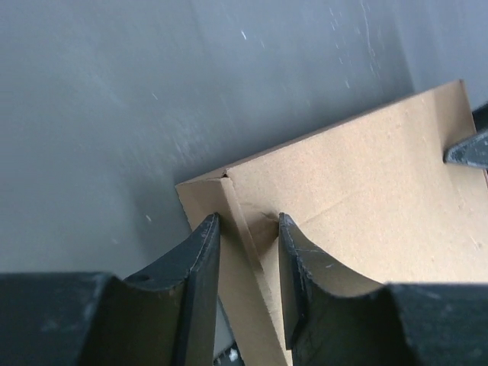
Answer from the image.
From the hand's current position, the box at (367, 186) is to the right.
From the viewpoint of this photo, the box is 188 millimeters away.
